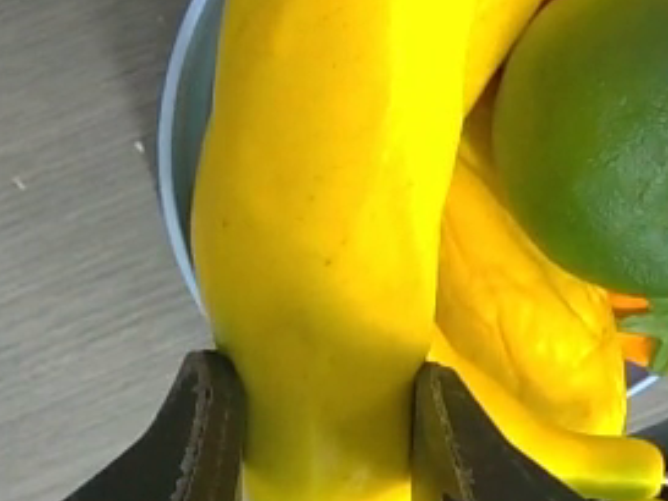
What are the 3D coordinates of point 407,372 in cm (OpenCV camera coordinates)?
(1.0, 1.7, 13.4)

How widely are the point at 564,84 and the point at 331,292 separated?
0.090m

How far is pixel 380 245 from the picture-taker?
0.121 m

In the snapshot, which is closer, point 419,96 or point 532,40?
point 419,96

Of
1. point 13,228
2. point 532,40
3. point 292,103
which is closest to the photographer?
point 292,103

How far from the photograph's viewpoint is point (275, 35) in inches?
4.50

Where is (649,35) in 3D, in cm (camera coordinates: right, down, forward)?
(6.1, -4.1, 18.3)

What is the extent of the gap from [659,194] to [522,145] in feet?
0.097

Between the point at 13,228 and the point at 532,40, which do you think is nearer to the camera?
the point at 532,40

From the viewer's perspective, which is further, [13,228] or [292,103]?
[13,228]

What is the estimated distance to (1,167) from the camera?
0.873ft

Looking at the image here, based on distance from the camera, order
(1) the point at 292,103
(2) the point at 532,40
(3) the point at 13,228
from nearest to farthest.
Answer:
(1) the point at 292,103
(2) the point at 532,40
(3) the point at 13,228

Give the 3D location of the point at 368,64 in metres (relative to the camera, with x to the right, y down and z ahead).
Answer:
(0.004, -0.022, 0.112)

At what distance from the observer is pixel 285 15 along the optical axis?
0.113 meters

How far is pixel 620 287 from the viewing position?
20.7 cm

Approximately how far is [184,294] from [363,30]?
0.195 m

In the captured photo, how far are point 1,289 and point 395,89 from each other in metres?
0.200

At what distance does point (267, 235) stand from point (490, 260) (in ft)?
0.381

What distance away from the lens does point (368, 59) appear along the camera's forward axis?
0.112 meters

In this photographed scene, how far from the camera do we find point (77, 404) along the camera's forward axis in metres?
0.303

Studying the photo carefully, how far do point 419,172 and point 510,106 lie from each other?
0.089 meters

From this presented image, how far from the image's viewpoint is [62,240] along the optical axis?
0.279 m

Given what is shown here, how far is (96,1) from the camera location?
0.832ft
